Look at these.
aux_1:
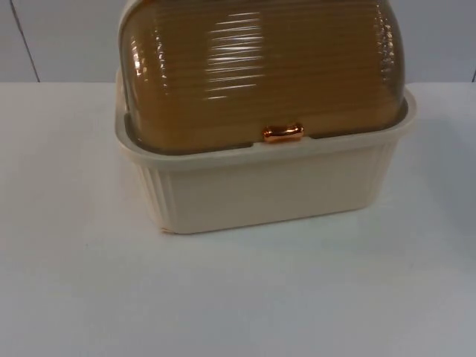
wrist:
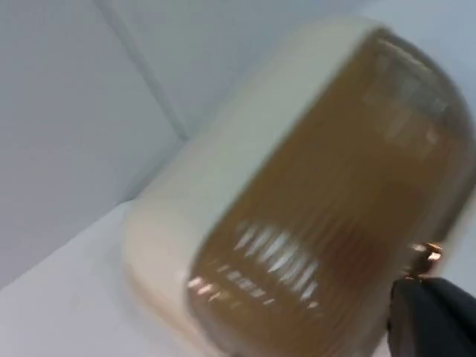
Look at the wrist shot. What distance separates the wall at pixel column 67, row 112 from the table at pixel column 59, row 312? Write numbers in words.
Ten inches
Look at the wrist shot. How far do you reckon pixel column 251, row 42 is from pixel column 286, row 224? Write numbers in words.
Fifteen inches
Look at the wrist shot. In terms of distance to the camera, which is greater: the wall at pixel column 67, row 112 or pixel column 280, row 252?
The wall at pixel column 67, row 112
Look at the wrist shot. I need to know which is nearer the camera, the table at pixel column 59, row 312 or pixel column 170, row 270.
Pixel column 170, row 270
